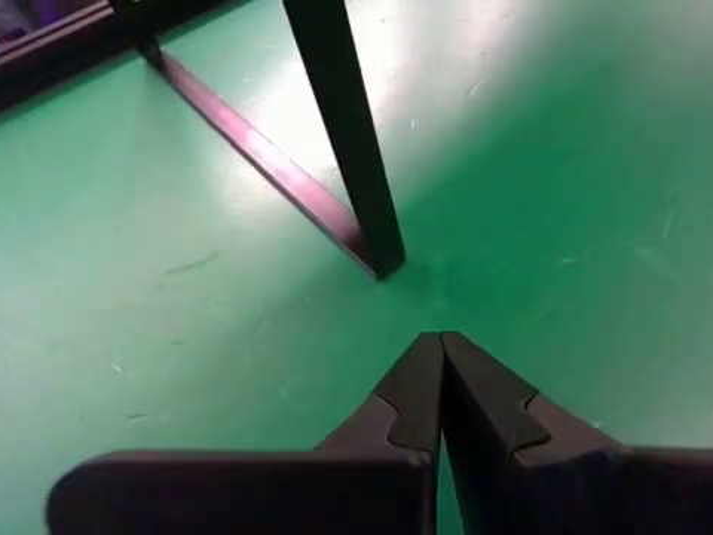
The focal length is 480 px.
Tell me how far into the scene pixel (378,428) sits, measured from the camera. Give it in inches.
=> 2.5 inches
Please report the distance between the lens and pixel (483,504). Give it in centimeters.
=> 6.9 centimeters
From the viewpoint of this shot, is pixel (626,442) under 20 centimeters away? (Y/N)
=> Y
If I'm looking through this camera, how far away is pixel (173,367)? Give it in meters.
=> 0.140 meters
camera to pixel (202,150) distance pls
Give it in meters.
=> 0.198 meters
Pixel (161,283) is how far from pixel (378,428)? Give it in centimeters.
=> 11.8 centimeters
